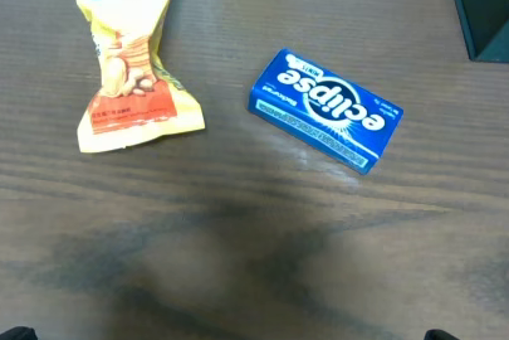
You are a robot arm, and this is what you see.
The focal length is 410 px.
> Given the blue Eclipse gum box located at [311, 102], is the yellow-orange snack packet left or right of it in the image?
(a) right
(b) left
(b) left
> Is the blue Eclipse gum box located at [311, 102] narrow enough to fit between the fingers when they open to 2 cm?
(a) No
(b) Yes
(a) No
